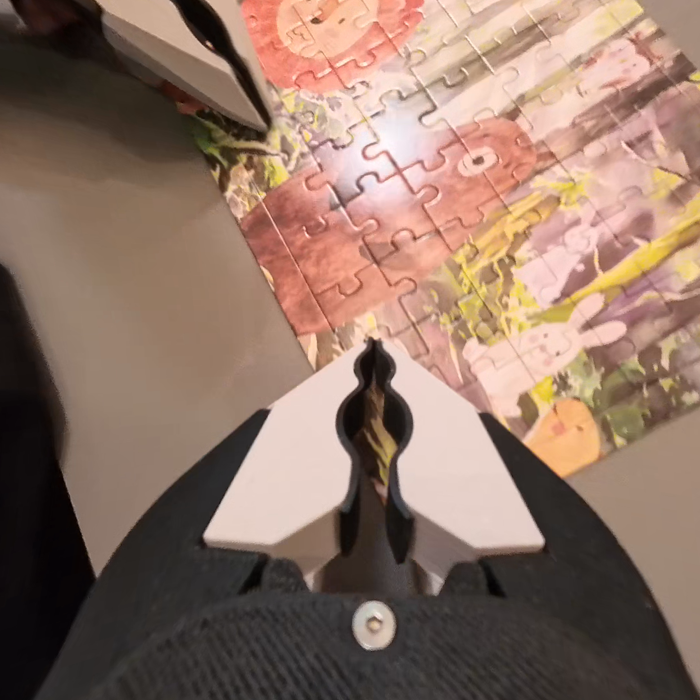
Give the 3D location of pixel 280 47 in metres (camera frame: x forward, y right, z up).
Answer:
(0.203, -0.034, 0.154)

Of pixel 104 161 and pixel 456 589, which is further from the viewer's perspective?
pixel 104 161

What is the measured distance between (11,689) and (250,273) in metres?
0.191

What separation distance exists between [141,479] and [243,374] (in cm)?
6.3

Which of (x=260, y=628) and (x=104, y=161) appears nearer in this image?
(x=260, y=628)

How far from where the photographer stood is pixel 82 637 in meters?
0.052

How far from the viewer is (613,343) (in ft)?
0.462

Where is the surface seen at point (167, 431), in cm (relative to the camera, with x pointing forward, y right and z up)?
(16.4, -8.0, -3.8)

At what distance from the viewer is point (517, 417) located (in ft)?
0.461

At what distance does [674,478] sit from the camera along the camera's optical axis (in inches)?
4.93

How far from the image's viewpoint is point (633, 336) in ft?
0.459

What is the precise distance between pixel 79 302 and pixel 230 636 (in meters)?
0.190

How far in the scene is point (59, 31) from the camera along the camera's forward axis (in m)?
0.231

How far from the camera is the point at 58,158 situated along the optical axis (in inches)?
8.27

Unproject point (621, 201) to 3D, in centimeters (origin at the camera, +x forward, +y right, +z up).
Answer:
(15.4, 11.9, 6.3)

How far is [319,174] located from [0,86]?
0.194 meters

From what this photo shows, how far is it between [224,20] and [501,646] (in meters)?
0.222

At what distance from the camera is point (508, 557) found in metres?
0.058

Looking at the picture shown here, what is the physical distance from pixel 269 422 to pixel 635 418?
13.9 cm

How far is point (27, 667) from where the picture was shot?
0.478 feet
